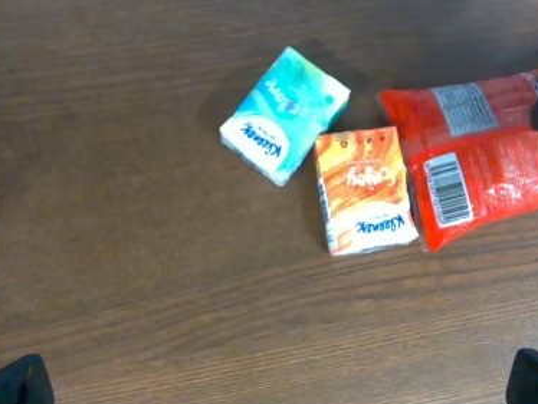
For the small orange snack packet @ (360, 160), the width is 5.4 cm.
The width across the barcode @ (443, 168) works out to 2.2 cm.
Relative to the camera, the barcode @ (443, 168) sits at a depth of 29.1 cm.
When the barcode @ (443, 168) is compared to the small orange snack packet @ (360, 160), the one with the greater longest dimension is the small orange snack packet.
